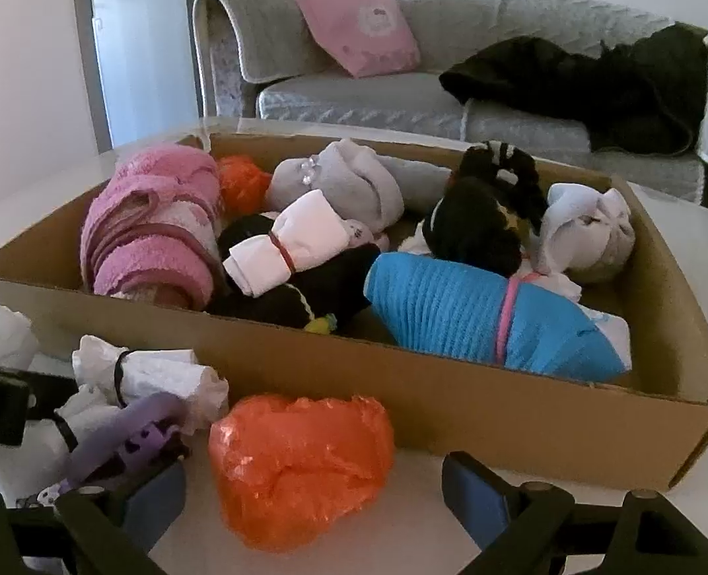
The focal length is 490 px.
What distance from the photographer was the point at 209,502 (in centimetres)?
14.6

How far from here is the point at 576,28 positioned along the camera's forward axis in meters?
1.311

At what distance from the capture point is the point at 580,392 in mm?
127

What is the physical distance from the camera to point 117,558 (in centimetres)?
5.9

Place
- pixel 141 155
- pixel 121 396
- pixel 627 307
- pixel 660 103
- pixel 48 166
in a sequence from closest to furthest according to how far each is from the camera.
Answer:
1. pixel 121 396
2. pixel 627 307
3. pixel 141 155
4. pixel 660 103
5. pixel 48 166

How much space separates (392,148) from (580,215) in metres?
0.167

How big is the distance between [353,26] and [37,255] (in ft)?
4.882

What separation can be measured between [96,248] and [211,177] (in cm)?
8.1

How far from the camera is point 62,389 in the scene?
15.9cm

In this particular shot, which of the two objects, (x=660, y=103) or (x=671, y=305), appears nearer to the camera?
(x=671, y=305)

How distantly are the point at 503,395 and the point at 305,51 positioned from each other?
1553 millimetres

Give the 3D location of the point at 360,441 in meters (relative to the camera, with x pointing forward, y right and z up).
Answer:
(0.130, 0.002, -0.042)

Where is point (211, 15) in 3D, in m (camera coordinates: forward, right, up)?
(1.278, -0.405, 0.838)

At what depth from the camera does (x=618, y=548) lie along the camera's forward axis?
62 millimetres

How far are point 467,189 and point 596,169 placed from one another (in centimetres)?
95.9

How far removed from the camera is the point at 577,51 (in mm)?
1326

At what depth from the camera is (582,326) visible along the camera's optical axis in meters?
0.149

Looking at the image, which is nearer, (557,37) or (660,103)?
(660,103)

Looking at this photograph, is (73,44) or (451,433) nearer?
(451,433)

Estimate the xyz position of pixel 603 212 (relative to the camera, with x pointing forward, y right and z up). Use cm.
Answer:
(21.1, 11.9, 3.9)

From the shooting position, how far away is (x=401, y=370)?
0.143 meters

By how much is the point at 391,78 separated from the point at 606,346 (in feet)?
4.658

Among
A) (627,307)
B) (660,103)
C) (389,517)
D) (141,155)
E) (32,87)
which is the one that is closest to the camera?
(389,517)
